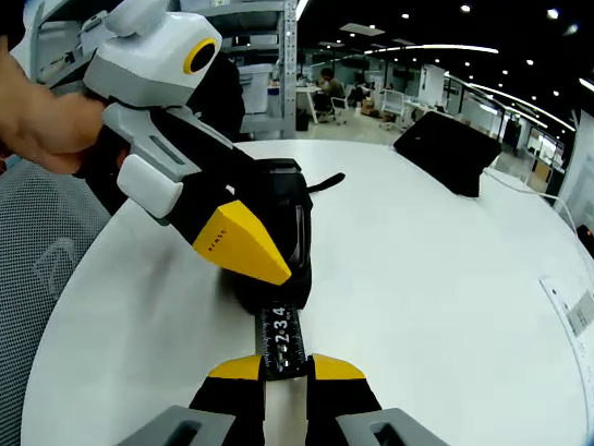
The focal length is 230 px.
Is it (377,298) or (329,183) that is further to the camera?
(329,183)

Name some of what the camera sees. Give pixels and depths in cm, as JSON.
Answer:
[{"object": "case", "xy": [275, 231], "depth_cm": 13.0}, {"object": "blade", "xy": [281, 335], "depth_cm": 11.5}]

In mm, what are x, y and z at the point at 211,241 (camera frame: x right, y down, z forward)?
(-42, 9, 108)

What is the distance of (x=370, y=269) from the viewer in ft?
0.633

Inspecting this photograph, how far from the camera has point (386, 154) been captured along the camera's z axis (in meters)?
0.470

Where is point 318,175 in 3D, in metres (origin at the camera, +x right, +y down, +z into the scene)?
(0.034, -0.074, 0.350)

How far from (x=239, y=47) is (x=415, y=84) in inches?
192.17

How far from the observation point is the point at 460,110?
379.8cm

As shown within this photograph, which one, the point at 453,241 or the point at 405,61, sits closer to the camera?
the point at 453,241

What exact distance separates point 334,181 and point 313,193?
0.143ft

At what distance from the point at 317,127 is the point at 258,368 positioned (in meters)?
4.005

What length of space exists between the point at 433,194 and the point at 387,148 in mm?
223

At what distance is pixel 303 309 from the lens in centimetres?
15.9

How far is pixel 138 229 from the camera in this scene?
0.754ft

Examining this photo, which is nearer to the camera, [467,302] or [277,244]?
[277,244]

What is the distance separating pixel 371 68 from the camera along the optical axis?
458.1 cm

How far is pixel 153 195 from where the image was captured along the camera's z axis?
9.1 centimetres

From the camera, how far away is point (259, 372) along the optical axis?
3.15 inches
